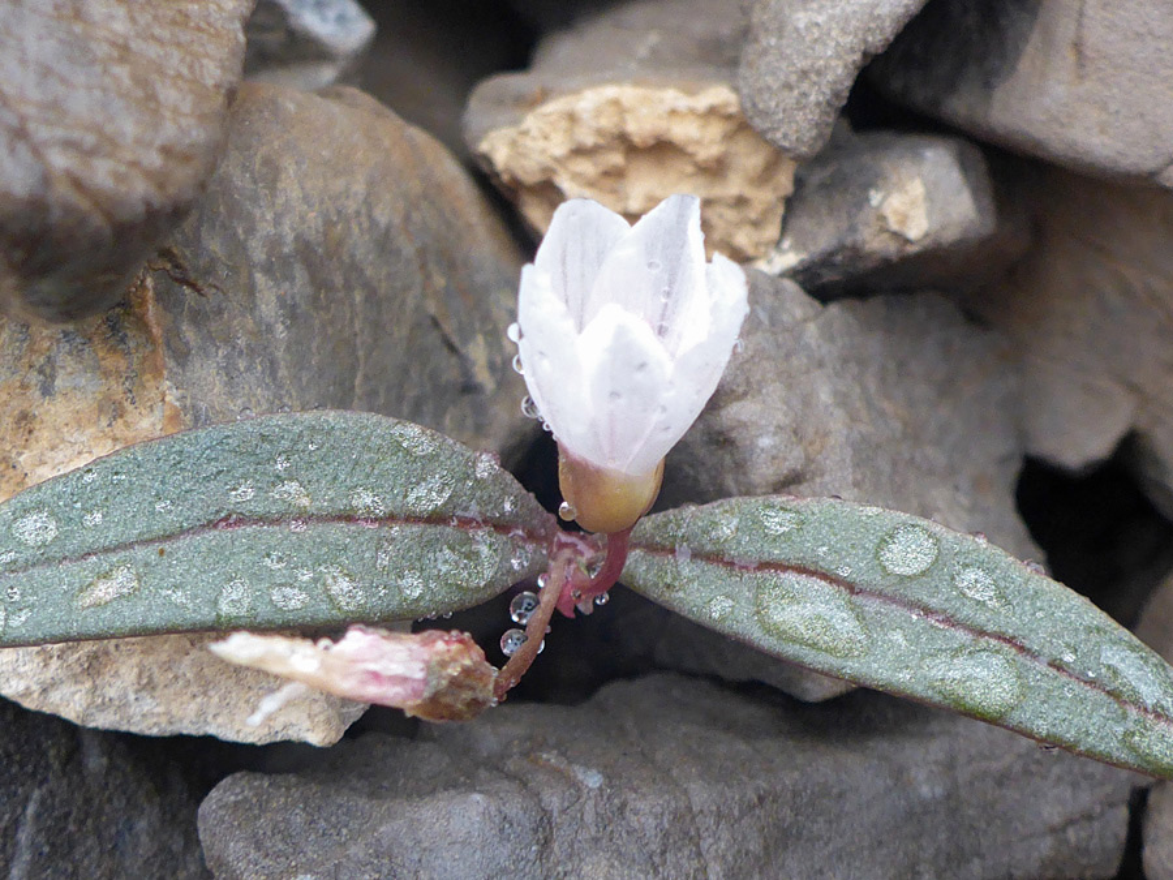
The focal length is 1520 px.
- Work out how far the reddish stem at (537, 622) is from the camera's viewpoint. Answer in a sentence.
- It's roughly 0.057 m from the lens.
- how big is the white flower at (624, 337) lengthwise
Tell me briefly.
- Roughly 0.011 m.
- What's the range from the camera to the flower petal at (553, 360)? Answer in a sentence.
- The flower petal at (553, 360) sits about 0.052 m away.
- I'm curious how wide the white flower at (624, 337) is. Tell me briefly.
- About 0.008 m.
